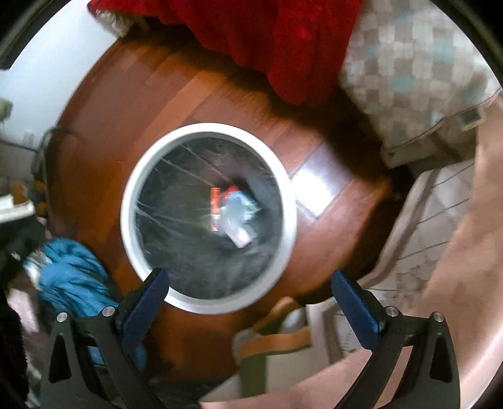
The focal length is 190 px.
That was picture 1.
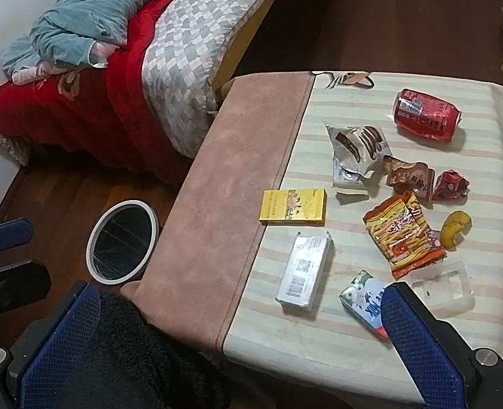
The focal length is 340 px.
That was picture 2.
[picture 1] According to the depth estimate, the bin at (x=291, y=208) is 8 inches from the camera.
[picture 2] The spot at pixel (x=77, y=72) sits 40 inches from the camera.
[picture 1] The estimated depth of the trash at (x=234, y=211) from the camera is 18 inches.
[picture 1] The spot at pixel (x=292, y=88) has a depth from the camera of 14 inches.
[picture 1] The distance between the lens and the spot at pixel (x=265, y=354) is 10 inches.
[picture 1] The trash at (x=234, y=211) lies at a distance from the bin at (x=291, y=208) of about 10 inches.
